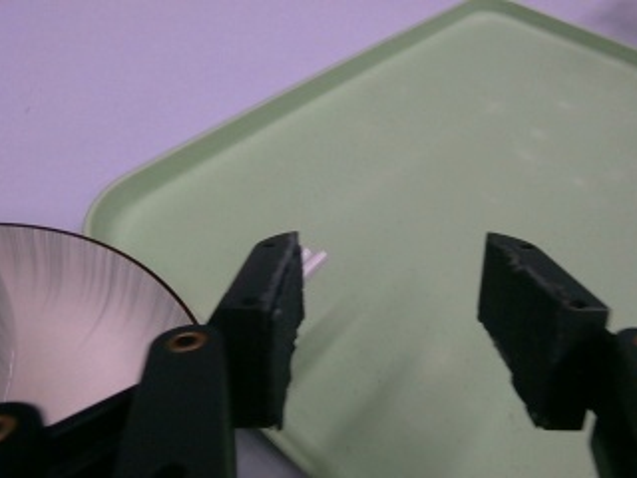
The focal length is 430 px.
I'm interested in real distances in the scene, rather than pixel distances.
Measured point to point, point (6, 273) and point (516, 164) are 24.0 cm apart.
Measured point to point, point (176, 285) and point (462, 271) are 12.1 cm apart.
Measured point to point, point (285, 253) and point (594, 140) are 25.0 cm apart.
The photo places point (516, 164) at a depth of 23.7 cm.
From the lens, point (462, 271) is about 18.8 cm away.
